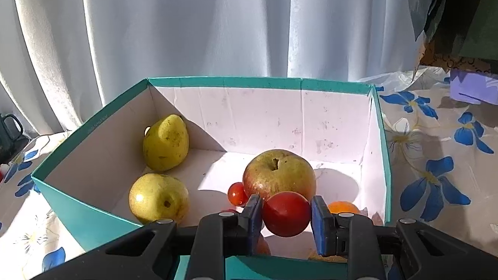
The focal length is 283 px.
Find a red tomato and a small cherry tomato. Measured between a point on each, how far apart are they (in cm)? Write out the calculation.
Red tomato: at (286, 214), depth ≈ 12.3 cm
Small cherry tomato: at (238, 193), depth ≈ 28.4 cm
Difference across the image ≈ 5.4 cm
Depth difference = 28.4 − 12.3 = 16.1 cm
Straight-line distance = √(difference across the image² + depth difference²) = √(5.4² + 16.1²) = 17.0 cm
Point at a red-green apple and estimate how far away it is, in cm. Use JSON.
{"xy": [279, 173], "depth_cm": 25.2}
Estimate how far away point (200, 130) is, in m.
0.36
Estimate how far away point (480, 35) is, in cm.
25.9
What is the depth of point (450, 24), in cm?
28.4
